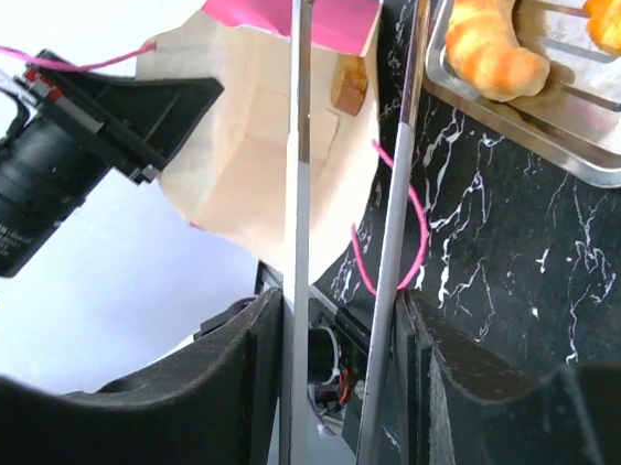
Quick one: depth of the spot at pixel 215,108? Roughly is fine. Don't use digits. Forty-one centimetres.
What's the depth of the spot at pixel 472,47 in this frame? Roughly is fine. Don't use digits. Thirty-two centimetres.
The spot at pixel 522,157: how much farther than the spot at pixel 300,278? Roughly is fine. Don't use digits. Eighteen centimetres.
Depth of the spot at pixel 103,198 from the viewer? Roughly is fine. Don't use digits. Seventy-one centimetres.
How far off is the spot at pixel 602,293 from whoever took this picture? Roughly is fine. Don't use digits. Twenty-five centimetres.
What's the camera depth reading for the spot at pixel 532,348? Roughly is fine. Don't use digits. Thirty centimetres.
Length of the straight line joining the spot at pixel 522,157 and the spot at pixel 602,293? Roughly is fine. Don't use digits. Eleven centimetres.
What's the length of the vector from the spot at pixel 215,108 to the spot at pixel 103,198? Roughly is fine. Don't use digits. Thirty-eight centimetres.
